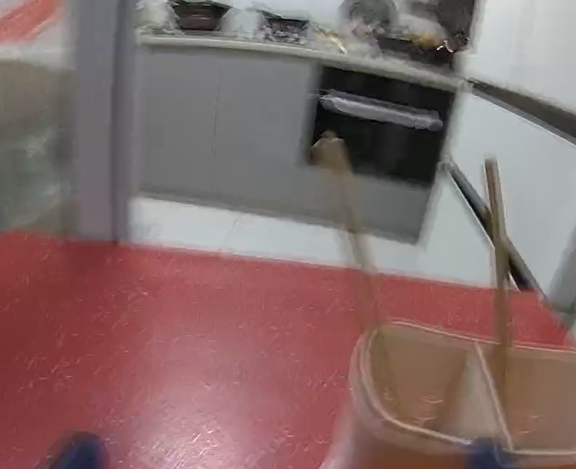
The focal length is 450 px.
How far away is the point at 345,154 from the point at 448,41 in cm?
82.6

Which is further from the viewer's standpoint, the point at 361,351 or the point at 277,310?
the point at 277,310

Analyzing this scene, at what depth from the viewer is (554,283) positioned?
0.58 meters

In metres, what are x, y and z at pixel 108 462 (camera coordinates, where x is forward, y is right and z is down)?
(0.260, -0.124, 0.151)

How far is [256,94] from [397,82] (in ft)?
1.91

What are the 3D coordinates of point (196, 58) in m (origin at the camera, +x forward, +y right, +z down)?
(1.816, -0.387, -0.769)

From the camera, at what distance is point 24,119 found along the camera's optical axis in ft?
2.07

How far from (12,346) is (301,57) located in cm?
166.9

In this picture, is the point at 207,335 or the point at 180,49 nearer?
the point at 207,335

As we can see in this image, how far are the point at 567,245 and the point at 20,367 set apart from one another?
0.69 m

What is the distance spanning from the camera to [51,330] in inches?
14.80

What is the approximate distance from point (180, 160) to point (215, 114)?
0.28 metres

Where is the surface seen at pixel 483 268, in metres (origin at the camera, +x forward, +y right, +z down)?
(0.891, 0.414, 0.062)

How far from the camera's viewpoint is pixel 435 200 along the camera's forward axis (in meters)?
1.40

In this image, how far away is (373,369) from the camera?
0.20 meters

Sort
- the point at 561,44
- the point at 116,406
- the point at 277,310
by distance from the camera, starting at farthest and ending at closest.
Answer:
the point at 561,44
the point at 277,310
the point at 116,406

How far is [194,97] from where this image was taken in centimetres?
188.9

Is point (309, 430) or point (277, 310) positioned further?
point (277, 310)

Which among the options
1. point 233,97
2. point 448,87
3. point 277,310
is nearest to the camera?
point 277,310

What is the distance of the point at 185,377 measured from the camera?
348 millimetres

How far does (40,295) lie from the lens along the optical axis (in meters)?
0.42

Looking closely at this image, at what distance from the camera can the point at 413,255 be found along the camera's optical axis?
6.288ft

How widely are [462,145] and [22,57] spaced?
3.622ft
